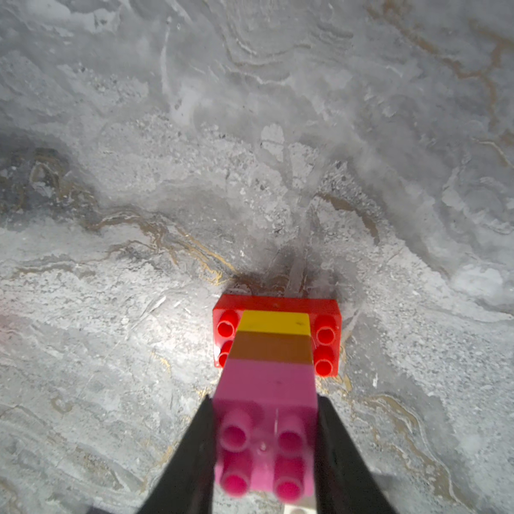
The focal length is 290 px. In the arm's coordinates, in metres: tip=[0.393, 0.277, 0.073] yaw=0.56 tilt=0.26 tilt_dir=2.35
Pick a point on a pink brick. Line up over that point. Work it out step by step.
Pink brick: at (264, 382)
Spot straight below the gripper: (270, 415)
Error right in the image ≈ -0.001 m
Error up in the image ≈ 0.011 m
Image right, in the arm's axes = (cos(yaw), sin(yaw)) = (cos(0.56), sin(0.56)) = (0.847, 0.531)
Image up, in the arm's axes = (-sin(yaw), cos(yaw)) = (-0.531, 0.847)
Move = error right · image right + error up · image up = -0.001 · (0.847, 0.531) + 0.011 · (-0.531, 0.847) = (-0.007, 0.009) m
New position = tip + move = (0.393, 0.277) + (-0.007, 0.009) = (0.386, 0.286) m
Distance to move = √((-0.007)² + 0.009²) = 0.011 m
Lined up to begin with (within 0.02 m)? 0.011 < 0.02, so yes
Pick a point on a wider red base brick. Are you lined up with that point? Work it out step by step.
Wider red base brick: at (273, 304)
Spot straight below the gripper: (270, 415)
Error right in the image ≈ -0.002 m
Error up in the image ≈ 0.014 m
Image right, in the arm's axes = (cos(yaw), sin(yaw)) = (cos(0.56), sin(0.56)) = (0.847, 0.531)
Image up, in the arm's axes = (-sin(yaw), cos(yaw)) = (-0.531, 0.847)
Move = error right · image right + error up · image up = -0.002 · (0.847, 0.531) + 0.014 · (-0.531, 0.847) = (-0.009, 0.011) m
New position = tip + move = (0.393, 0.277) + (-0.009, 0.011) = (0.384, 0.288) m
Distance to move = √((-0.009)² + 0.011²) = 0.014 m
Lined up (within 0.02 m)? 0.014 < 0.02, so yes
